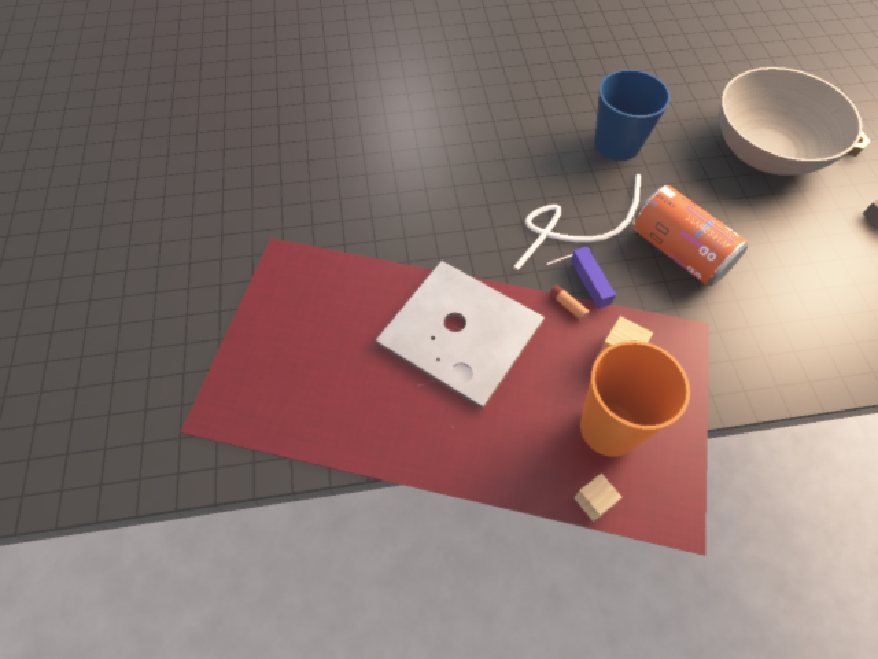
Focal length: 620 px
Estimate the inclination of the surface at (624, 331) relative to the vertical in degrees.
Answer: 90
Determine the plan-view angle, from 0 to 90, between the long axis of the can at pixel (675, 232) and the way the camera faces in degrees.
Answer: 42
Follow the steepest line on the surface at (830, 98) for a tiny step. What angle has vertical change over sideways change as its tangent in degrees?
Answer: 77
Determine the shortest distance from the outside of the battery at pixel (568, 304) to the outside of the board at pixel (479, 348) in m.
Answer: 0.030
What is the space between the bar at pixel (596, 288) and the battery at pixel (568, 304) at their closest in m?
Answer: 0.017
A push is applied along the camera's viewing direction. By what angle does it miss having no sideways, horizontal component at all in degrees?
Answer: 30
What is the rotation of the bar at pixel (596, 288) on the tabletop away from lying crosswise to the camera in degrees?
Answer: 70
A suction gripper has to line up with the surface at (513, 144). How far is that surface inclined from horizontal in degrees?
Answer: 0
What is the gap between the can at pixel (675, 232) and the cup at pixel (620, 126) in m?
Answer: 0.089
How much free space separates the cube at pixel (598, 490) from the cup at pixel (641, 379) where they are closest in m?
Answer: 0.027
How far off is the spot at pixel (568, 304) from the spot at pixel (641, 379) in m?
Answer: 0.141
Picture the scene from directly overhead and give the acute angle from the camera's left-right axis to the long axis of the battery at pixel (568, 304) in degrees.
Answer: 47
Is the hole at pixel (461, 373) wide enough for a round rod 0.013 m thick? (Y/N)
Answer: Y
